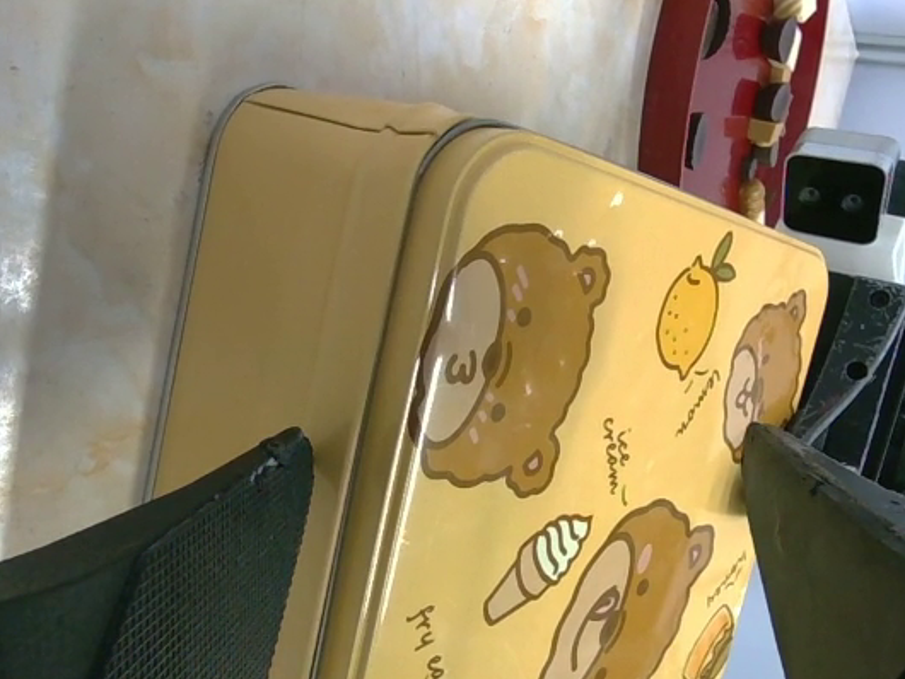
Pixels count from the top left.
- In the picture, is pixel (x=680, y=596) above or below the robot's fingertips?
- In the picture, pixel (x=680, y=596) is below the robot's fingertips.
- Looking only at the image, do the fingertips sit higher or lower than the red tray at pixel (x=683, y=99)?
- The fingertips are lower in the image.
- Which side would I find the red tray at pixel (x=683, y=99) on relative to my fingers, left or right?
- My answer: right.
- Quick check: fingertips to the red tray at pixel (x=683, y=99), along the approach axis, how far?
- About 243 millimeters.
